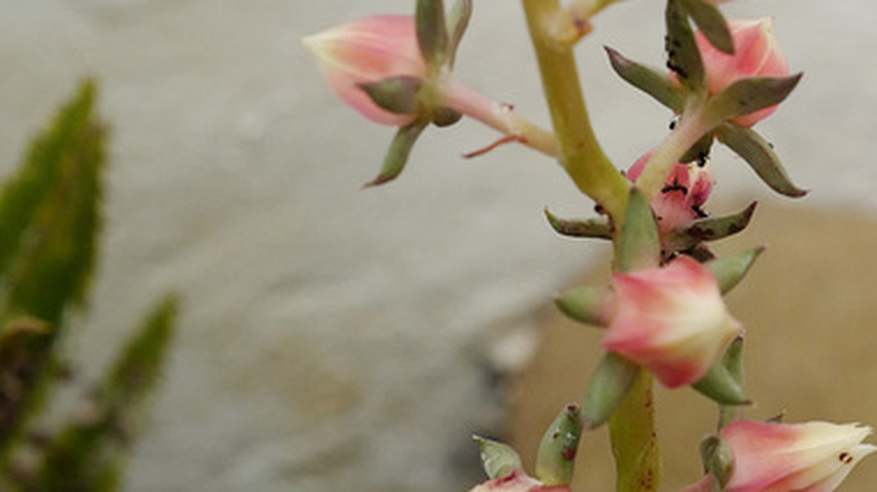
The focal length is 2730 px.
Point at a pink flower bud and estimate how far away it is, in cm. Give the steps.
Position in the image: (788, 467)
Edge pixels: (723, 488), (875, 446)
Size in pixels = √((875 − 723)² + (488 − 446)²) = 158 px
True size ≈ 1.2 cm
Distance = focal length × true size / size in pixels = 2730 × 1.2 / 158 = 20.7 cm
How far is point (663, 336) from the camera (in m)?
0.194
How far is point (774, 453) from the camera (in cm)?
20.7
